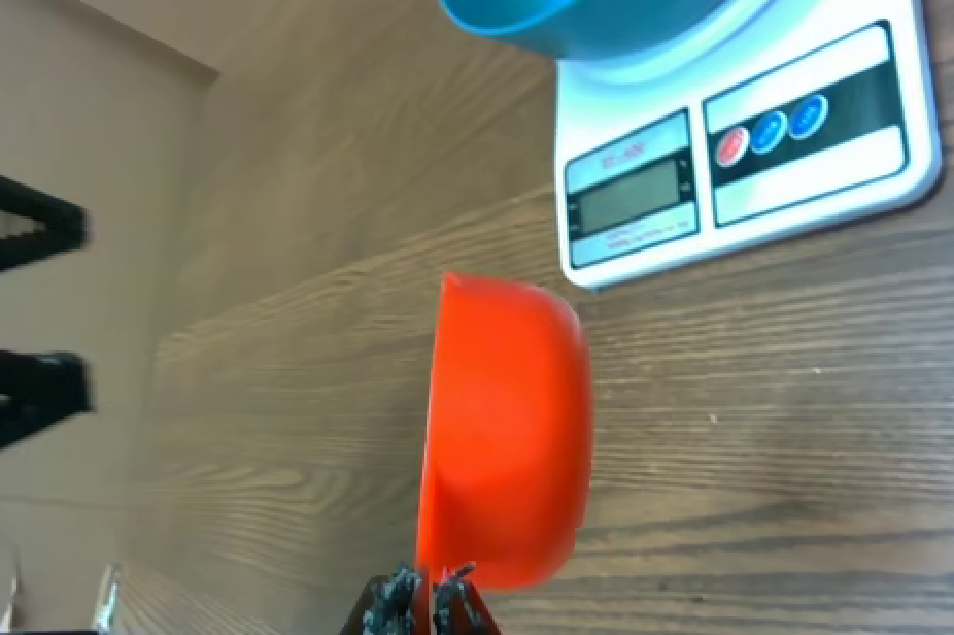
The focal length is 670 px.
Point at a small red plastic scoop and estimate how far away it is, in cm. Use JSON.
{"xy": [505, 487], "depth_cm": 11.2}
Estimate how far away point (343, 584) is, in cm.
45.1
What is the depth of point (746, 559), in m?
0.250
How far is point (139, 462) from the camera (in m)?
0.863
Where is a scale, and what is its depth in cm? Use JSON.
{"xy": [746, 135], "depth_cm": 26.0}
